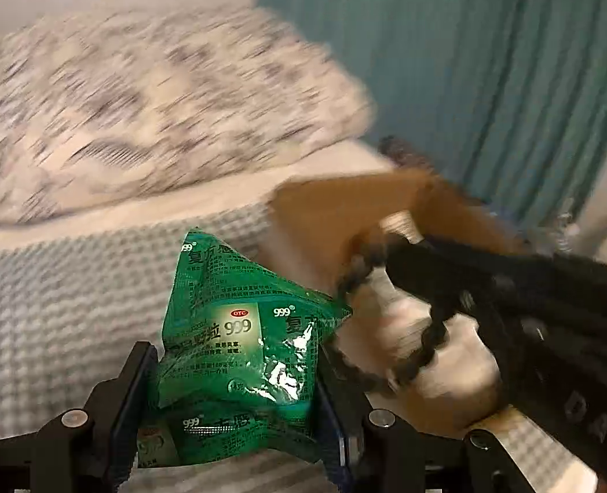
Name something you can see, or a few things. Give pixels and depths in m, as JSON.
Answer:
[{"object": "green foil medicine packet", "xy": [240, 345], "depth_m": 0.092}, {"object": "teal curtain", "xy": [441, 36], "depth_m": 1.578}]

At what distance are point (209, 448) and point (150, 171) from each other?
0.48 meters

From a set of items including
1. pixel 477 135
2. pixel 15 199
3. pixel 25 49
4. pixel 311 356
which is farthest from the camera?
pixel 477 135

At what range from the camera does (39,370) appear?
267 millimetres

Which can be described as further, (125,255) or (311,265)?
(125,255)

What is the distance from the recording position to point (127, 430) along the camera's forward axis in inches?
2.81

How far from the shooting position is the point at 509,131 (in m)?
1.85

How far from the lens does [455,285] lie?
0.11 meters

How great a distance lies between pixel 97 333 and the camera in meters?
0.32

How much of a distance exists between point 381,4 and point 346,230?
1.45 m

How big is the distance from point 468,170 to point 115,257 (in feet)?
7.52

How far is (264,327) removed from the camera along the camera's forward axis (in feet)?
0.32

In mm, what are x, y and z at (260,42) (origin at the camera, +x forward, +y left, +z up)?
(687, 72, 447)

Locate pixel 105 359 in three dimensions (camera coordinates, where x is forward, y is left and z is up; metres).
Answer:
(0.303, 0.193, -0.114)

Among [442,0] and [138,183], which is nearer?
[138,183]

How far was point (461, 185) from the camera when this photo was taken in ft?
7.51

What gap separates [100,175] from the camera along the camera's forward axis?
0.44m

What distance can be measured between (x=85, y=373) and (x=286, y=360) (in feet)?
0.95
